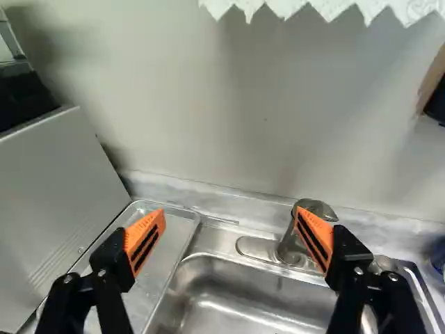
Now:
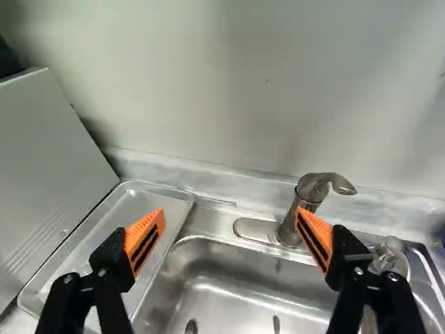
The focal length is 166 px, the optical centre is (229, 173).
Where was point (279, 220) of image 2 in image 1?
[278, 238]
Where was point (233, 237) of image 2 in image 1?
[236, 255]
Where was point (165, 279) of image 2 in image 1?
[171, 297]
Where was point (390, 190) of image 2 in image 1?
[379, 212]
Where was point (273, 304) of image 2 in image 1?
[274, 322]
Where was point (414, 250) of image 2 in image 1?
[404, 268]
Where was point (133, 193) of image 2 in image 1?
[143, 212]
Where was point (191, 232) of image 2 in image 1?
[197, 250]
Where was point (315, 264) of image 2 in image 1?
[312, 281]
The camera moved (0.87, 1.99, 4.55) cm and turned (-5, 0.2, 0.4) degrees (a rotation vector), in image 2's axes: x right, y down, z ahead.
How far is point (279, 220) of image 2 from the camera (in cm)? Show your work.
Match in image 1: (278, 238)
Lens distortion: small
With the camera's turn undone = (278, 238) rotated by (5, -0.2, -0.4) degrees = (276, 221)
Parallax in x = 276 - 279 = -3 px, too small to triangulate
Estimated depth ≈ 41.6 cm
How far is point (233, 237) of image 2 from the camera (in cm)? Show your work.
Match in image 1: (236, 255)
Lens distortion: small
With the camera's turn undone = (236, 255) rotated by (5, -0.2, -0.4) degrees = (236, 238)
Parallax in x = 236 - 233 = 3 px, too small to triangulate
Estimated depth ≈ 39.3 cm
